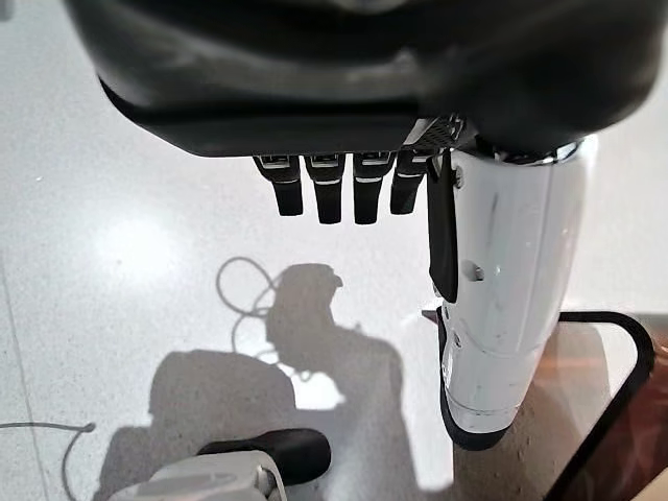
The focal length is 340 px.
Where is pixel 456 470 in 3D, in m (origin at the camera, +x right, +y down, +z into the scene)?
(0.156, 0.308, 0.465)

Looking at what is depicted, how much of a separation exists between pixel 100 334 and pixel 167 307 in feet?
0.296

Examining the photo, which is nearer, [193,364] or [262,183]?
[193,364]

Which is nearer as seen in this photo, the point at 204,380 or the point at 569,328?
the point at 204,380

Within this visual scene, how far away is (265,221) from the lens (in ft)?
1.821

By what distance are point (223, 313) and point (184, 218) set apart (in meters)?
0.168

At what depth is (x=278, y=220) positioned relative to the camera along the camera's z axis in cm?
55.9

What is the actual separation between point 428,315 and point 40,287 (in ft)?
1.869

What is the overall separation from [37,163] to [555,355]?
2.916ft

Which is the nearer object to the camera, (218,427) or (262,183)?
(218,427)

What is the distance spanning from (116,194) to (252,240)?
8.89 inches

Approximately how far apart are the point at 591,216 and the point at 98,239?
861mm

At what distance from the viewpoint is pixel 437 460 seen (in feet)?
1.528

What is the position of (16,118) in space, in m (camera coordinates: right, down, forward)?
(-0.538, -0.211, 0.549)

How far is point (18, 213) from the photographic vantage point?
504 millimetres

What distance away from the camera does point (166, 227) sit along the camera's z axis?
0.528 meters

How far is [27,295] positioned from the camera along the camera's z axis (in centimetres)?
47.0

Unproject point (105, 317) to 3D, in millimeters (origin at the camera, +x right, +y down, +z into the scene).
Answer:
(-332, 100, 472)

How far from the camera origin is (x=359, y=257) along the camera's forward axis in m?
0.558

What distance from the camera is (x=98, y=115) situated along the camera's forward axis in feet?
1.885

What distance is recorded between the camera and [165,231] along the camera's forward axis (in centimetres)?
52.6
